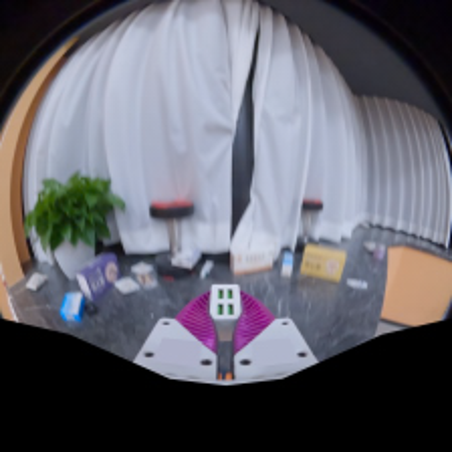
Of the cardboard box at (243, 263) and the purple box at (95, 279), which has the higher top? The purple box.
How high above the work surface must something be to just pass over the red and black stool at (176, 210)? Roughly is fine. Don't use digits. Twenty-six centimetres.
